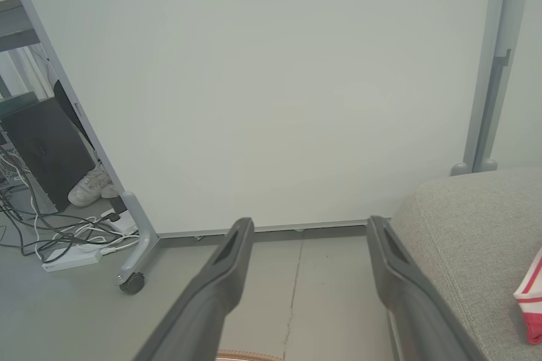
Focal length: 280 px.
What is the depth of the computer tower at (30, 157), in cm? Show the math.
Physical size: about 46.6 cm
Edge pixels: (7, 113), (60, 211)
Apparent size = sqrt((60 - 7)^2 + (211 - 113)^2) = 111 px
Depth = focal length * physical size / apparent size = 280 * 46.6 / 111 = 117.5 cm
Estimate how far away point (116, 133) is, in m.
0.73
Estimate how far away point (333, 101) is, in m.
0.66
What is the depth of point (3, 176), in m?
1.15
